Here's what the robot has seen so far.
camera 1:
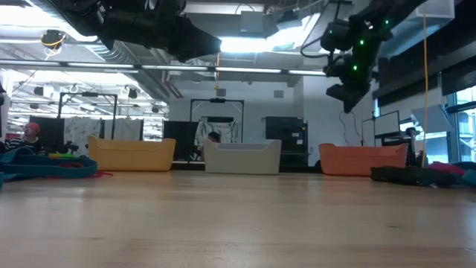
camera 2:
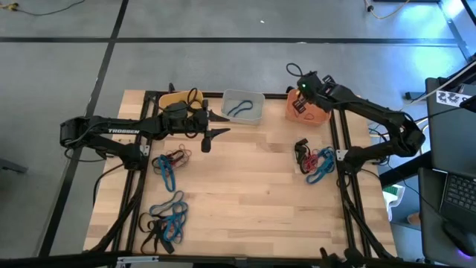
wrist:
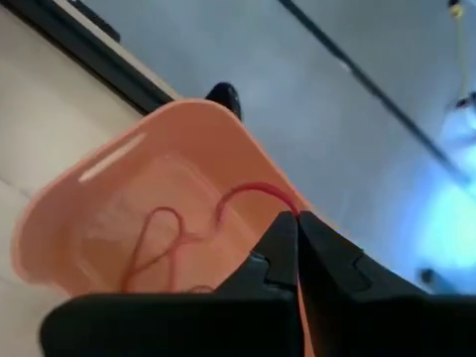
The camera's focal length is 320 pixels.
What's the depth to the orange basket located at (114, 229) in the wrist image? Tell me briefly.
25 cm.
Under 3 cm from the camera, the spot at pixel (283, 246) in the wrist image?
nope
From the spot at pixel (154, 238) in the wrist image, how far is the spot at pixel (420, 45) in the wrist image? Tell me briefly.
About 228 cm apart.
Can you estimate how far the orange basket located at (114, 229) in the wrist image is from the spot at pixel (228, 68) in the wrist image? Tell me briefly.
Straight line: 118 cm.
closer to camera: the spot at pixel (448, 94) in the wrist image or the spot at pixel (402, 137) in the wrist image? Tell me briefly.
That's the spot at pixel (402, 137) in the wrist image.
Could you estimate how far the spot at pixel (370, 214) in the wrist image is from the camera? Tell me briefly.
It's about 150 cm away.
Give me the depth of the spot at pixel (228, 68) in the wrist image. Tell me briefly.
It's about 132 cm away.
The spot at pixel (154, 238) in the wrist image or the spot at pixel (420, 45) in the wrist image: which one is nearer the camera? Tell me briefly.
Should be the spot at pixel (154, 238) in the wrist image.
